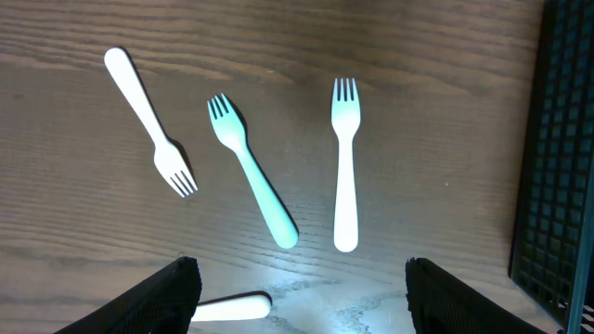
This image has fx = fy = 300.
Q: From the camera's view, which way, right or left, would the gripper need to slide to meet the white handle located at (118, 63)?
A: Left
Q: If this photo were flipped vertically, which side would the white handle be on, right or left?
A: Left
